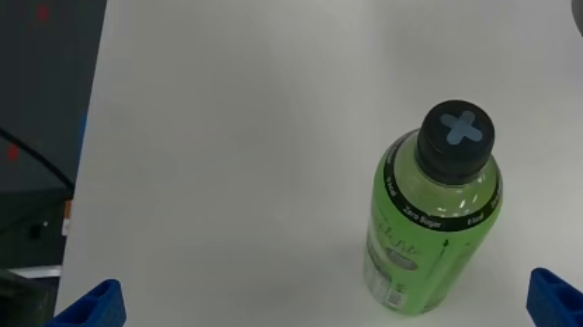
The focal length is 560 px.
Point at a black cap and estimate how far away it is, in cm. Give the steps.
Location: (453, 143)
Edges: (435, 180), (473, 105)
Span in pixels = √((473 - 435)² + (180 - 105)²) = 84 px
Physical span ≈ 3.5 cm
Depth = focal length · physical span / span in pixels = 560 · 3.5 / 84 = 23.3 cm
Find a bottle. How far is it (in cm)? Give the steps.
Location: (433, 199)
Edges: (373, 200), (495, 214)
Span in pixels = √((495 - 373)² + (214 - 200)²) = 123 px
Physical span ≈ 5.8 cm
Depth = focal length · physical span / span in pixels = 560 · 5.8 / 123 = 26.4 cm
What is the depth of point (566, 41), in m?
0.509
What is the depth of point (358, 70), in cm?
49.5
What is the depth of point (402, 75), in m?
0.492
